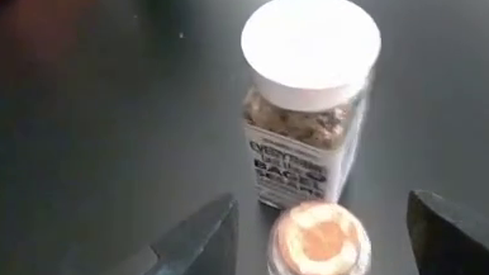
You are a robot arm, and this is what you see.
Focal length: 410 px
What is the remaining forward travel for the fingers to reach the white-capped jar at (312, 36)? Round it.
Roughly 0.05 m
